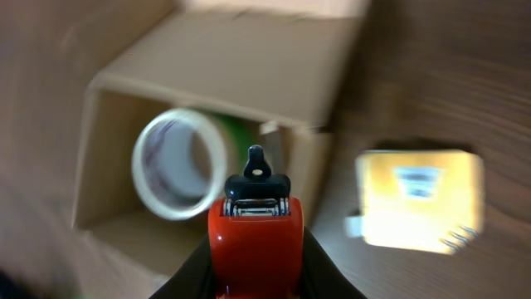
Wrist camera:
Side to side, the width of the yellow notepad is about 4in.
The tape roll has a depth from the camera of 10in.
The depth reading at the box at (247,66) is 9in.
